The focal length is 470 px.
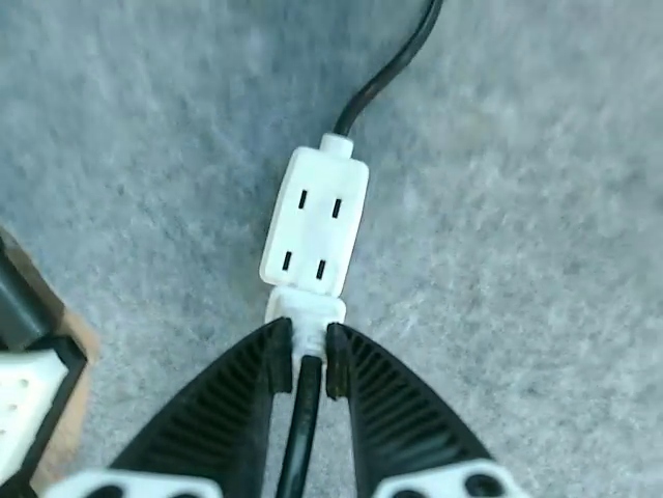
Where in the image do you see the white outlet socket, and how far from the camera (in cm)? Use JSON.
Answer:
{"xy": [314, 222], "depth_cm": 16.0}

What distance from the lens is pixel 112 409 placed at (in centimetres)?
18.9

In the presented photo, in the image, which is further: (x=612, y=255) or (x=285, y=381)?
(x=612, y=255)

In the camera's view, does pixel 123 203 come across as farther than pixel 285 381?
Yes

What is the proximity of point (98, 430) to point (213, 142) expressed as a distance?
4.91 inches

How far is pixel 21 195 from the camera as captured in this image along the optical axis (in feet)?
0.59

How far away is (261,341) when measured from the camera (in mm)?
119

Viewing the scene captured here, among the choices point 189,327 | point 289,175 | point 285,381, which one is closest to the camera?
point 285,381

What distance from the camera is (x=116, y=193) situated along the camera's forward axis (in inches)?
7.08

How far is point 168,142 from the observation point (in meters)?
0.18

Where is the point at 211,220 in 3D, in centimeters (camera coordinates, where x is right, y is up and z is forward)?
(-5.1, 1.1, 18.2)

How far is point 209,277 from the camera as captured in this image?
0.605ft

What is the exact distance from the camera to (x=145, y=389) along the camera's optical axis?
0.19m

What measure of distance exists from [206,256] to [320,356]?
7.6 centimetres

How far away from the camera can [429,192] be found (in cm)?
18.4

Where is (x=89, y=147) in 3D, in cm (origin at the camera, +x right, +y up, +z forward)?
(-9.6, 3.9, 17.8)

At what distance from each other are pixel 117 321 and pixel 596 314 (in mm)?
192

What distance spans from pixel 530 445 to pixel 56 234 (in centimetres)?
20.8
